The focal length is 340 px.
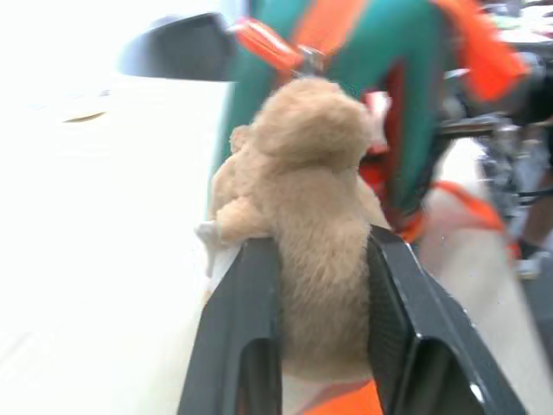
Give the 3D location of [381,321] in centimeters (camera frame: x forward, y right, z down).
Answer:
(6.8, 2.1, 2.2)

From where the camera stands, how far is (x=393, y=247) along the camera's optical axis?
0.072 metres

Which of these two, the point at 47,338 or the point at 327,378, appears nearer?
the point at 327,378

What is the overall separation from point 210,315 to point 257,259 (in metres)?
0.014

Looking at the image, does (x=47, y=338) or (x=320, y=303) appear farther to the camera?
(x=47, y=338)

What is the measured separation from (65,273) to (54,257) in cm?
3.3

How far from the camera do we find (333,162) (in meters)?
0.085

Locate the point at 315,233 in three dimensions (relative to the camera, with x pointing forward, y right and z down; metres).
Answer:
(0.079, 0.009, 0.006)

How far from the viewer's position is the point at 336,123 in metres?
0.078

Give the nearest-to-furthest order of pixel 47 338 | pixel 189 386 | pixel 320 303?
pixel 189 386 < pixel 320 303 < pixel 47 338

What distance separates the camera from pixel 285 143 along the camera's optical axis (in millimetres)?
80

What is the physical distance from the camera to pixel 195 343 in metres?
0.060

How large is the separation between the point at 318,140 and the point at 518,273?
366 mm

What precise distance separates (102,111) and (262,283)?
764mm

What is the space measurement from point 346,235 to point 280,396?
3.6cm

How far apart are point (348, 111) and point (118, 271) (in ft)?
1.106

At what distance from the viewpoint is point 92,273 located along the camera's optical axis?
0.349 meters

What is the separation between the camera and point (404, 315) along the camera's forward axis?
0.199ft

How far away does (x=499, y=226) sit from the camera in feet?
1.284

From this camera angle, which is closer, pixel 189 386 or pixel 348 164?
pixel 189 386

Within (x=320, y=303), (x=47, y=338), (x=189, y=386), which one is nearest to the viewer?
(x=189, y=386)

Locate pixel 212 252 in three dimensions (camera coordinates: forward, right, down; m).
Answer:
(0.092, -0.017, 0.012)

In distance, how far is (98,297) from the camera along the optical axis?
1.071ft
